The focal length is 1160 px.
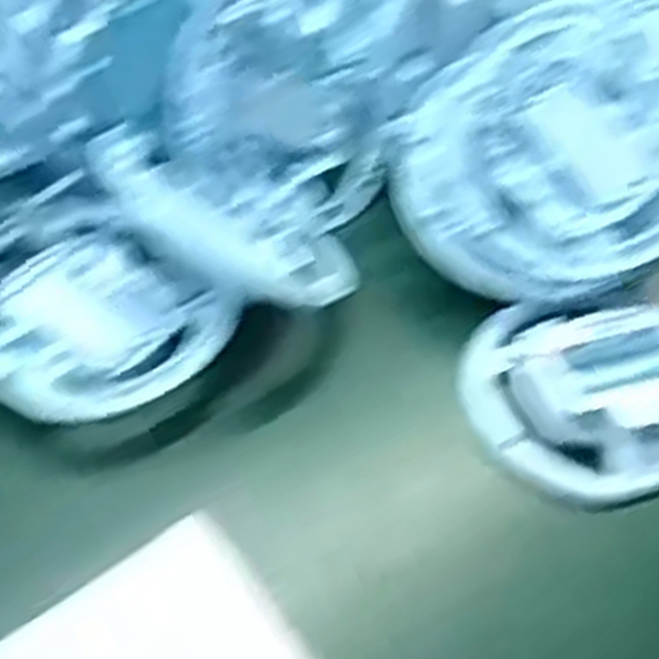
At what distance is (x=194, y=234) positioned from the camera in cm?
44.7

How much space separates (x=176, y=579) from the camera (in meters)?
0.363

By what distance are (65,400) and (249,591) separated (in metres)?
0.099

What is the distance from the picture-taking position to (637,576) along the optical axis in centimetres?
47.2

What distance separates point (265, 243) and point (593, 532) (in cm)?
17.9

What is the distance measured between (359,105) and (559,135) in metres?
0.094

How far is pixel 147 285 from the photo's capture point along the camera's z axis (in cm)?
44.6

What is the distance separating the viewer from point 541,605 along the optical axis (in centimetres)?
46.8

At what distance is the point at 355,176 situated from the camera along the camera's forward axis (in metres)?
0.510

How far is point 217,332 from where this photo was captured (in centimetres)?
43.0

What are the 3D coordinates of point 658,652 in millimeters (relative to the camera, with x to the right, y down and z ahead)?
(134, 131, 463)

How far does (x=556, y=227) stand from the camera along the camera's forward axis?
1.497 ft

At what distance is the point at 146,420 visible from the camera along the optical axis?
44.7 centimetres

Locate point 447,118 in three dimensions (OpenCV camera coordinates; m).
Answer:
(0.046, -0.082, 0.466)

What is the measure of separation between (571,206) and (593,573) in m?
0.149

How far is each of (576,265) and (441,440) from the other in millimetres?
88

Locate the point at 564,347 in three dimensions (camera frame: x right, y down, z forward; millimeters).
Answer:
(89, 7, 442)

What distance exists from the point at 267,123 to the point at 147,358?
120 millimetres
